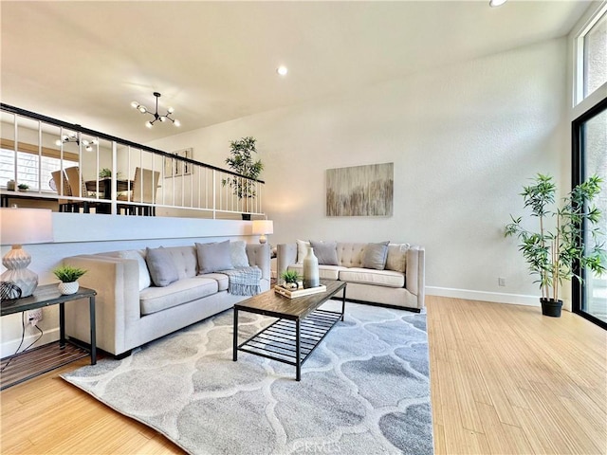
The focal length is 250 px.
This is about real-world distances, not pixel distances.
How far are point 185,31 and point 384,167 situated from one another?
3.44 m

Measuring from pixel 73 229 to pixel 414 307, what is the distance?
3.75 m

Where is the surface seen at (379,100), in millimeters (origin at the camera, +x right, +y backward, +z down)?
(1326, -4410, -2215)

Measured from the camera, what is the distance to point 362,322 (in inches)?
111

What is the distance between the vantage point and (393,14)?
2957 millimetres

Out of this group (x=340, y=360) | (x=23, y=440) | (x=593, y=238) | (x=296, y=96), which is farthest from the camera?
(x=296, y=96)

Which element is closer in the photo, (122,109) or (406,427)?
(406,427)

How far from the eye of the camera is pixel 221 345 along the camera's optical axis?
7.29 ft

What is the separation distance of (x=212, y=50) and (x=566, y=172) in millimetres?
5089

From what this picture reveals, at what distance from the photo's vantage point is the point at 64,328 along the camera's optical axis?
221 centimetres

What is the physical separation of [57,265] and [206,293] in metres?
1.28

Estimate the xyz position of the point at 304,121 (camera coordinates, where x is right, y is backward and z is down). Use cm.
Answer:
(3, -507, -211)

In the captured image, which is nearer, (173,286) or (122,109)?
(173,286)

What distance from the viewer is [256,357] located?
6.65 feet

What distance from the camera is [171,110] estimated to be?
512 centimetres

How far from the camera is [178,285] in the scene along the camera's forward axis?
98.0 inches

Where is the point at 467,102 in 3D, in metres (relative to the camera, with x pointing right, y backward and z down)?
(2.48, -3.85, -1.89)

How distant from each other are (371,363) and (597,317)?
292cm

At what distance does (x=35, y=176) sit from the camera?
657cm

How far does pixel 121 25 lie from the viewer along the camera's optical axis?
318cm

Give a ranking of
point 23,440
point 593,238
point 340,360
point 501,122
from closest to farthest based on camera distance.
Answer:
point 23,440 → point 340,360 → point 593,238 → point 501,122

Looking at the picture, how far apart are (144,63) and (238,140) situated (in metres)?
2.27

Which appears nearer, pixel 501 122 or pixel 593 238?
pixel 593 238
